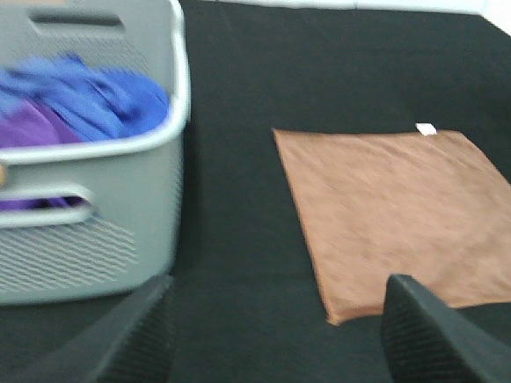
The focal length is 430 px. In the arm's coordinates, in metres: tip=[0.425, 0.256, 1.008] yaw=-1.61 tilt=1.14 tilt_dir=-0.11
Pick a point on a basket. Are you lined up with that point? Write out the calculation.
Basket: pixel (100, 246)
Going straight down, the gripper lands: below the picture
Gap right in the picture ≈ -0.095 m
Gap up in the picture ≈ 0.115 m
Picture right, in the arm's axes = (cos(yaw), sin(yaw)) = (cos(-1.61), sin(-1.61)) = (-0.039, -0.999)
Picture up, in the arm's axes = (-sin(yaw), cos(yaw)) = (0.999, -0.039)
Move = gap right × picture right + gap up × picture up = -0.095 × (-0.039, -0.999) + 0.115 × (0.999, -0.039) = (0.119, 0.090) m
Target = tip + move = (0.425, 0.256) + (0.119, 0.090) = (0.544, 0.346) m
Length of the move = √(0.119² + 0.090²) = 0.149 m
Lined up (within 0.02 m)? 0.149 ≥ 0.02, so no
